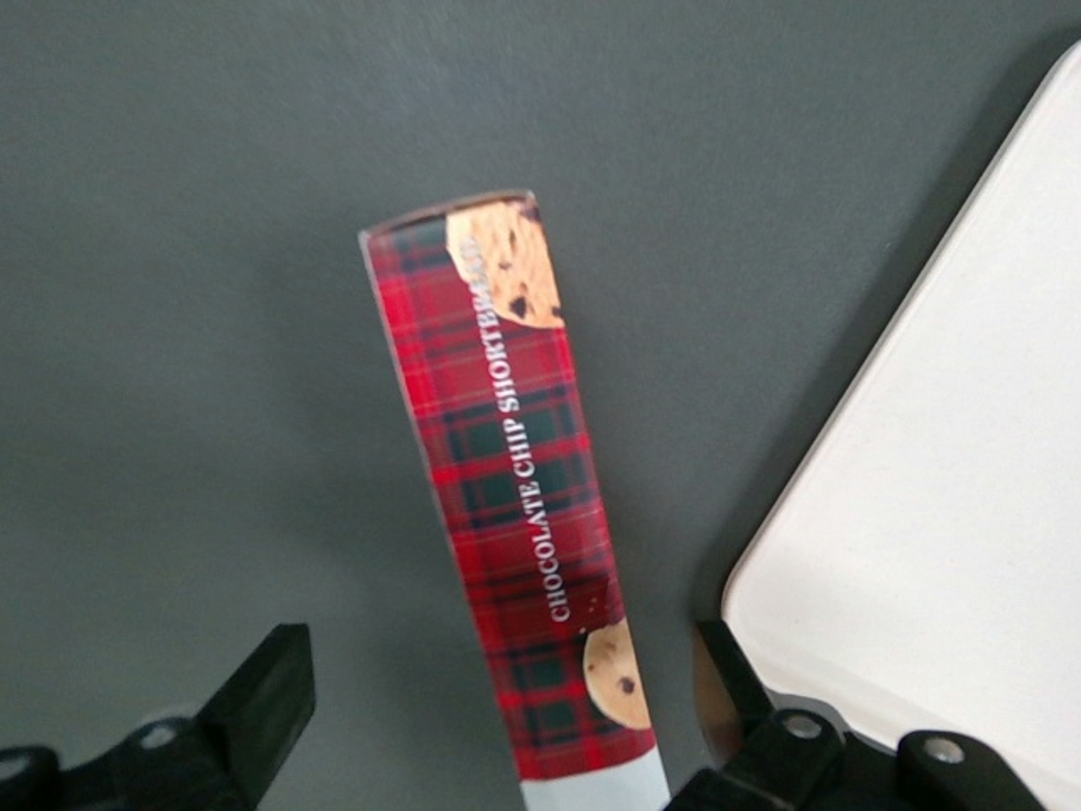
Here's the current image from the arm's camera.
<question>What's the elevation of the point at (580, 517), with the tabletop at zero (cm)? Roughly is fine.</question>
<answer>9</answer>
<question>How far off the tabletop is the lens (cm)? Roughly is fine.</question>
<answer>23</answer>
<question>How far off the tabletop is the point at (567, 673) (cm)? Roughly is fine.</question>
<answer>9</answer>
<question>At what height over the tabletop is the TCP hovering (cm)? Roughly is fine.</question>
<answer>8</answer>
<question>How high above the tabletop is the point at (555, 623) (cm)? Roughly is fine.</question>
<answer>9</answer>
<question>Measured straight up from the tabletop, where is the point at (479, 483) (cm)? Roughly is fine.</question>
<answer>9</answer>
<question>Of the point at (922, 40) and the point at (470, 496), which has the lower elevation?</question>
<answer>point at (922, 40)</answer>
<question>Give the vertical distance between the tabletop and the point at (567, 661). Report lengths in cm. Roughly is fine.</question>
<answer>9</answer>
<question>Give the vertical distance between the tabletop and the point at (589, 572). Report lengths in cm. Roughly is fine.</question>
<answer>9</answer>
